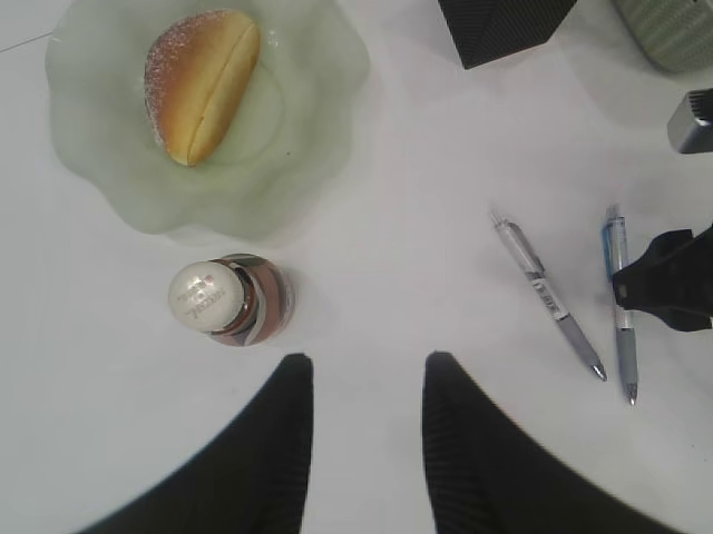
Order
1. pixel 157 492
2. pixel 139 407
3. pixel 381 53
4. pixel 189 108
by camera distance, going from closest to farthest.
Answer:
pixel 157 492, pixel 189 108, pixel 139 407, pixel 381 53

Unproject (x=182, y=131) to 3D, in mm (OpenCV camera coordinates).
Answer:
(-118, -79, 371)

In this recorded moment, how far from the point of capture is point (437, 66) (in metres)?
0.44

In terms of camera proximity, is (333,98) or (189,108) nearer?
(189,108)

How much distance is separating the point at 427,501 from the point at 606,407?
5.85 inches

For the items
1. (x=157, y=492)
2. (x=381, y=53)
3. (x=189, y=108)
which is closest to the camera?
(x=157, y=492)

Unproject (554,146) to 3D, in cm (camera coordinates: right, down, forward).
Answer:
(15.4, -8.0, 43.0)

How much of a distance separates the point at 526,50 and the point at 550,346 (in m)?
0.23

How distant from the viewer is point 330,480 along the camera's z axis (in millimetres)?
398

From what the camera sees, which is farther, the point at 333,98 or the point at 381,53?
the point at 381,53

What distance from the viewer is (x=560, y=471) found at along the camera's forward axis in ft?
0.25

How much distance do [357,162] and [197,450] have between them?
0.798 feet

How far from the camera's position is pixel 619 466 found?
15.86 inches

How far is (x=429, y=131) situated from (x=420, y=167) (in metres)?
0.03

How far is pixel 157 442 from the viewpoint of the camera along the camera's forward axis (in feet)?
1.31

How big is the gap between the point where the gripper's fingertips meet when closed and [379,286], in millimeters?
294

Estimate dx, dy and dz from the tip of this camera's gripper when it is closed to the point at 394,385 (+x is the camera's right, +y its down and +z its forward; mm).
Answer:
(26, 70, 286)

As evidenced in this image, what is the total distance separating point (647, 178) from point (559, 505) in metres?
0.42

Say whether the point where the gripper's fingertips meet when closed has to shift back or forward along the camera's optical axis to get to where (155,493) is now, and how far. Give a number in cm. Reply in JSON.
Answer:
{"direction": "back", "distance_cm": 5.0}

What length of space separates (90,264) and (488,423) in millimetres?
392

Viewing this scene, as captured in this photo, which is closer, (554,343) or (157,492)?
(157,492)

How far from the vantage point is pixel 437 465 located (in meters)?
0.10

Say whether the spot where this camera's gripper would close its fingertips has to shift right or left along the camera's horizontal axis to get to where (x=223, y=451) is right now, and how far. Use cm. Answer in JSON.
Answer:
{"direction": "left", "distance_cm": 2.2}

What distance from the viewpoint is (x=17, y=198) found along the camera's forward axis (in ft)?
1.37

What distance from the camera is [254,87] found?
16.70 inches

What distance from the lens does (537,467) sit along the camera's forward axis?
7.6cm

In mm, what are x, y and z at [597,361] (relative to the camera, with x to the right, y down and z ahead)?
(177, 83, 407)
